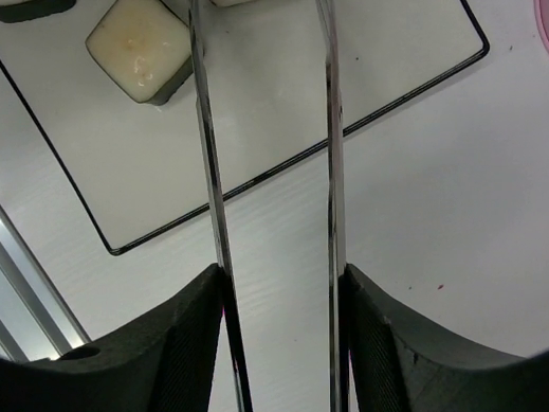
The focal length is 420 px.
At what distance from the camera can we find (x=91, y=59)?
21.6 cm

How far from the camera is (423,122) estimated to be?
0.730 ft

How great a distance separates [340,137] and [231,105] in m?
0.059

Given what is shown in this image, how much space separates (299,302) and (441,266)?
0.086m

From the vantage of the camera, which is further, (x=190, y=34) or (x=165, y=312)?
(x=190, y=34)

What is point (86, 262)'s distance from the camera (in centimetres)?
24.8

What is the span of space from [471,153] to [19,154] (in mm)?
254

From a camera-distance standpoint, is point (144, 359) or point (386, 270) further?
point (386, 270)

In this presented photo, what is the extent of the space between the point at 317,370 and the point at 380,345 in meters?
0.181

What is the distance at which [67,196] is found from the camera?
24.1cm

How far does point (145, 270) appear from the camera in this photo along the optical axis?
0.247 m

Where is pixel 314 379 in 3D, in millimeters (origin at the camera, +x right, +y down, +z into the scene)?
(25, 109, 254)

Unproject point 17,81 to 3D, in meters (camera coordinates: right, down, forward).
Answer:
(-0.133, -0.065, 0.217)

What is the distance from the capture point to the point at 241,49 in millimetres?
212

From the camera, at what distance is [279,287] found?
0.244 meters

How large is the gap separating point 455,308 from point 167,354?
0.209 m

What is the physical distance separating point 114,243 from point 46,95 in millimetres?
84

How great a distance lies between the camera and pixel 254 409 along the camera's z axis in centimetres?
26.1

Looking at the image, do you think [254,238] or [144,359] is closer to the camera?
[144,359]

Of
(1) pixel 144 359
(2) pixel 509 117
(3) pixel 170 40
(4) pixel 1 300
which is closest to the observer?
(1) pixel 144 359

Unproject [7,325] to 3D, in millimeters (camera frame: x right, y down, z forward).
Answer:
(-166, 74, 257)

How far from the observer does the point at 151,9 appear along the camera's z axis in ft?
0.629

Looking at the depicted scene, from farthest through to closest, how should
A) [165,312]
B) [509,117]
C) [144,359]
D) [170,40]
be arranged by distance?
[509,117], [170,40], [165,312], [144,359]
